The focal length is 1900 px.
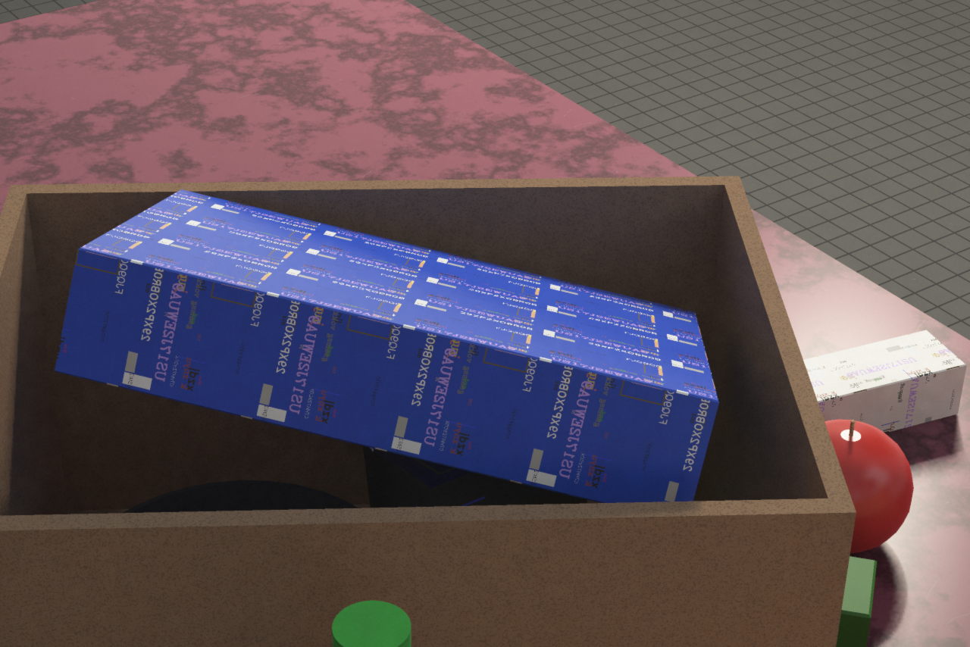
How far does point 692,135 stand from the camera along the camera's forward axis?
9.648 ft

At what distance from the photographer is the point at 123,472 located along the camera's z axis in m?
1.131

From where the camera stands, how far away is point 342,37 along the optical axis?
1737 mm

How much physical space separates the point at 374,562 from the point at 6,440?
255mm

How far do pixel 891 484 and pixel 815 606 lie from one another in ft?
0.891

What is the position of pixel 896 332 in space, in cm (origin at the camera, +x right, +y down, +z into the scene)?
(28.8, 0.7, 132.9)

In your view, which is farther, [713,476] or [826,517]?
[713,476]

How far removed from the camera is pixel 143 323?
0.835 meters

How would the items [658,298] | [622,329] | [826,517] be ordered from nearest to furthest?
[826,517] → [622,329] → [658,298]

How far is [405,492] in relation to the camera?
1.006m

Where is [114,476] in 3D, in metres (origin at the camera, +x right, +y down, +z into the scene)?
(-0.221, 0.091, 1.132)

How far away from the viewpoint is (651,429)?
830 mm

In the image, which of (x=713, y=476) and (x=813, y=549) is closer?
(x=813, y=549)

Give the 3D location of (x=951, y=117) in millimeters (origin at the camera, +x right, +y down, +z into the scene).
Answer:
(738, -327, 3009)

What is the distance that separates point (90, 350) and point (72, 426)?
28.5cm

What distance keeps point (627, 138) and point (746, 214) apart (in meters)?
0.565

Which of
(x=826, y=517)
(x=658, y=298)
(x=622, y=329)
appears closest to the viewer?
(x=826, y=517)

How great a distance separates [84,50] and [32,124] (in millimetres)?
149

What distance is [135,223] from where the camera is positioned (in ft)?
2.992

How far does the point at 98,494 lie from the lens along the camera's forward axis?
113.9cm

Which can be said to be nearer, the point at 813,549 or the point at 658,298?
the point at 813,549

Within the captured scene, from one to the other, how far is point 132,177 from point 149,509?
0.511m

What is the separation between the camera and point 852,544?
1.094 m
